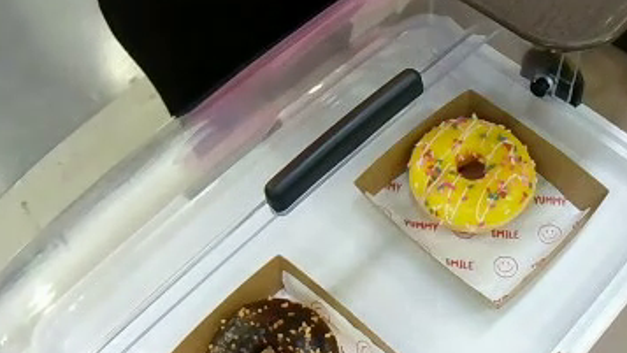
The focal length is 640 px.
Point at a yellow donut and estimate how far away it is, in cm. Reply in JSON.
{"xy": [473, 176], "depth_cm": 46.8}
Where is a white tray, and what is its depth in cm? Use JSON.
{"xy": [476, 352], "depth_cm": 43.1}
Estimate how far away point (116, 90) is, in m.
1.757
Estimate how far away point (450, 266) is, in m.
0.440
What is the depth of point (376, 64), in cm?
32.2
